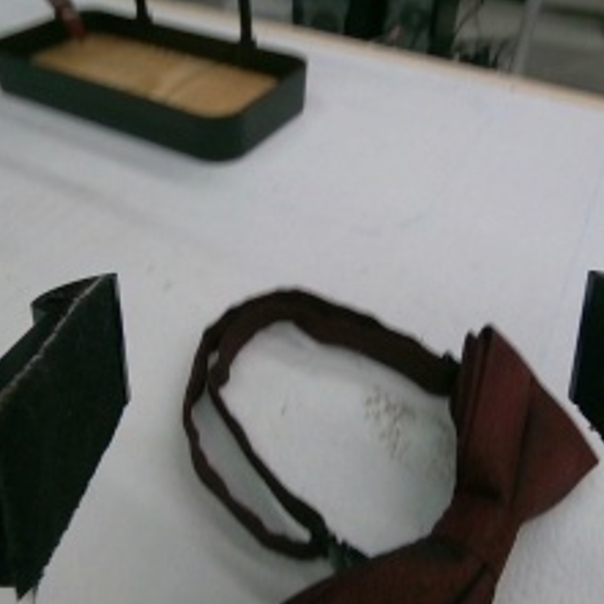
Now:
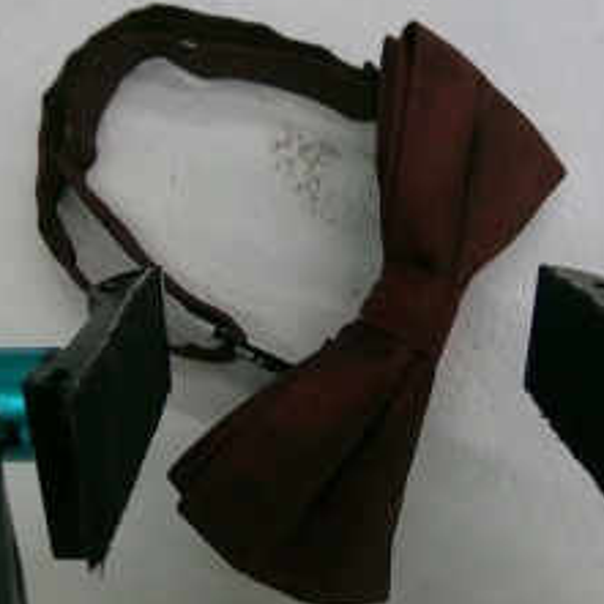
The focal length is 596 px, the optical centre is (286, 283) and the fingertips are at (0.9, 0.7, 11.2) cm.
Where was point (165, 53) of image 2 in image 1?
[295, 318]
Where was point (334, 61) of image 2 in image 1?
[421, 348]
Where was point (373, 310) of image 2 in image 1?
[445, 526]
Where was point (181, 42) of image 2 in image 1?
[309, 313]
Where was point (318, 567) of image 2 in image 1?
out of view
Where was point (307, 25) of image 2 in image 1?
[402, 323]
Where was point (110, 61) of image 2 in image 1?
[256, 317]
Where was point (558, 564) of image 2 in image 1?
out of view
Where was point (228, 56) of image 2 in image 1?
[343, 329]
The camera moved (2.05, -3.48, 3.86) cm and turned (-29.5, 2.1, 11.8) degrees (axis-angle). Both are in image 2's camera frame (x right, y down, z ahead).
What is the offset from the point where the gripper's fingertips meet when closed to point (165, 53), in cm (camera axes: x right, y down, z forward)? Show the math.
In image 1: (295, 318)
Lens distortion: small
With the camera's turn undone = (295, 318) rotated by (29.5, -2.1, -11.8) degrees = (246, -8)
Shift in x = 246 - 165 = 81 px
Pixels from centre = 246 - 286 = -40 px
Depth = (focal length * move right - pixels from centre * move ahead) / shift = (596 * 2.05 - (-40) * 3.86) / 81 = (1221.8 - (-154.4)) / 81 = 1376.2 / 81 = 17.0 cm
Right of the camera = (x - centre x) * depth / focal length = (165 - 286) * 17.0 / 596 = -3.5 cm
Down from the camera = (y - centre y) * depth / focal length = (53 - 283) * 17.0 / 596 = -6.6 cm
From the fingertips = (right, down, depth) - fingertips = (-3.5, -6.6, 17.0) - (0.9, 0.7, 11.2) = (-4.4, -7.3, 5.8) cm
Would closing now pinch that exact spot? no
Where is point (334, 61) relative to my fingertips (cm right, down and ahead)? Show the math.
In image 1: (421, 348)
Lens distortion: small
With the camera's turn undone = (421, 348) rotated by (29.5, -2.1, -11.8) degrees = (387, -1)
Shift in y = -1 - 61 = -62 px
Pixels from centre = -1 - 283 = -284 px
Depth = (focal length * move down - pixels from centre * move ahead) / shift = (596 * (-3.48) - (-284) * 3.86) / (-62) = (-2074.08 - (-1096.24)) / (-62) = -977.84 / (-62) = 15.8 cm
Right of the camera = (x - centre x) * depth / focal length = (334 - 286) * 15.8 / 596 = 1.3 cm
Down from the camera = (y - centre y) * depth / focal length = (61 - 283) * 15.8 / 596 = -5.9 cm
From the fingertips = (right, down, depth) - fingertips = (1.3, -5.9, 15.8) - (0.9, 0.7, 11.2) = (0.4, -6.6, 4.6) cm
Would closing now pinch that exact spot? no
